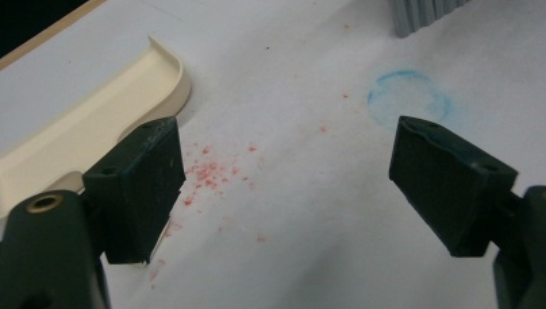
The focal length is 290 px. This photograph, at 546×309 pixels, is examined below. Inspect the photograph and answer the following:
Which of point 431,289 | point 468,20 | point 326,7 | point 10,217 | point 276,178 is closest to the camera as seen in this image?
point 10,217

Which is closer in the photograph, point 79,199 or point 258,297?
point 79,199

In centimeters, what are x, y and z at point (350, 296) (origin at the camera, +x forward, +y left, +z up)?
(12.8, -3.4, -6.2)

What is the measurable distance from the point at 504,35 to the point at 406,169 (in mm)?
152

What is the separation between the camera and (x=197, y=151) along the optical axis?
0.640 ft

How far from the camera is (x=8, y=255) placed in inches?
2.20

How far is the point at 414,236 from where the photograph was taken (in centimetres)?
13.5

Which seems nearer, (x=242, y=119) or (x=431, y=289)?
(x=431, y=289)

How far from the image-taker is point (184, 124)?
0.697ft

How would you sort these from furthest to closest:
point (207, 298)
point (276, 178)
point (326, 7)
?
point (326, 7) > point (276, 178) > point (207, 298)

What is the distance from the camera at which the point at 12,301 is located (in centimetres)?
4.8

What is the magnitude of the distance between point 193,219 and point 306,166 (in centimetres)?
7.1

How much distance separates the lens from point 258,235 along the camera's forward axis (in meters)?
0.153

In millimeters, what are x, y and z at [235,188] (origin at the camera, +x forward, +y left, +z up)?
(172, 22, -20)

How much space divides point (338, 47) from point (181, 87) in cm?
11.8

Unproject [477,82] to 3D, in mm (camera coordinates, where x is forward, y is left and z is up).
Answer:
(169, -119, 42)

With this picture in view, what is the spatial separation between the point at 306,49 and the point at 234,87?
0.202ft

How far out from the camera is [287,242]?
14.8 cm

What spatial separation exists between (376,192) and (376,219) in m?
0.014

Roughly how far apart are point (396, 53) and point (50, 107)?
302 millimetres

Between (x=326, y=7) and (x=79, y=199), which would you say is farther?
(x=326, y=7)

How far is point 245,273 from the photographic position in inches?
5.70

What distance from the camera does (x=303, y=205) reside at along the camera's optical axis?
6.15 inches
